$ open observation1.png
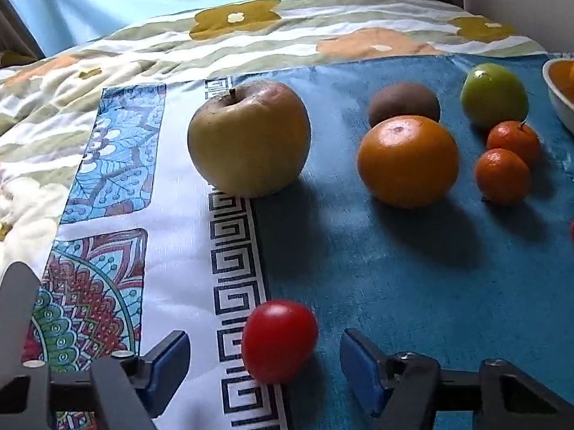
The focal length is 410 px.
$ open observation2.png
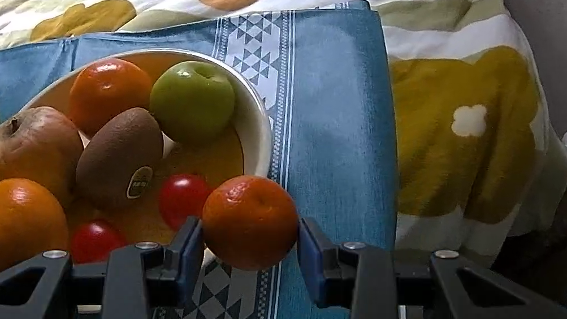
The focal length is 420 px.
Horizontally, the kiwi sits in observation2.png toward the left.
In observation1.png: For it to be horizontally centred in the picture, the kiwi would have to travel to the left.
